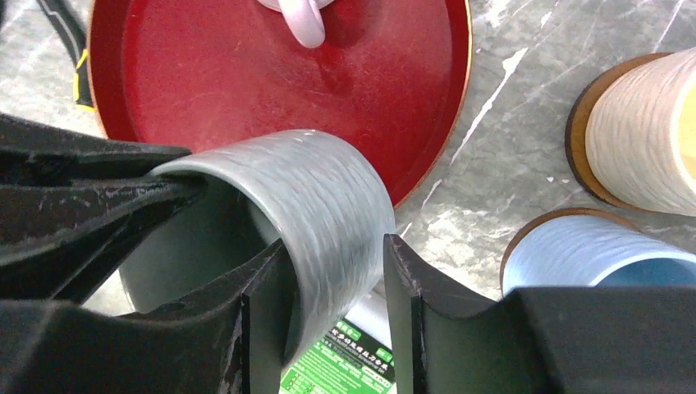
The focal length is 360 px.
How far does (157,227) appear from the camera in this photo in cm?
14.4

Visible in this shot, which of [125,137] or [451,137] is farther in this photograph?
[125,137]

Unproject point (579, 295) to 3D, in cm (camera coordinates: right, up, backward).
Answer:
(2.2, -1.0, -3.4)

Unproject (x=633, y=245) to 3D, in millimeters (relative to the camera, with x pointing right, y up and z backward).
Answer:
(146, -26, -184)

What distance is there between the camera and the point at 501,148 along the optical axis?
0.888ft

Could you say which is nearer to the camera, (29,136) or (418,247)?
(29,136)

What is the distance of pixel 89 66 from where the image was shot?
28.7 centimetres

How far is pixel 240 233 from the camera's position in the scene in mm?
197

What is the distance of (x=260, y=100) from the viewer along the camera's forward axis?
0.960ft

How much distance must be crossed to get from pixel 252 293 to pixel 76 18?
370mm

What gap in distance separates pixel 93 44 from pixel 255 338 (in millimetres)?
321

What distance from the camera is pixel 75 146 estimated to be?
0.10m

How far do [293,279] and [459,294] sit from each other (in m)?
0.07

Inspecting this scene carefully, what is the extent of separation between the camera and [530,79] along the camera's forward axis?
0.26 meters

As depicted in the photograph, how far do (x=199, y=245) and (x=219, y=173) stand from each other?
0.08 meters

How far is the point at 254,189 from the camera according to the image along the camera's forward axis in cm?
11.3

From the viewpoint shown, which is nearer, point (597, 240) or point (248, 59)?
point (597, 240)
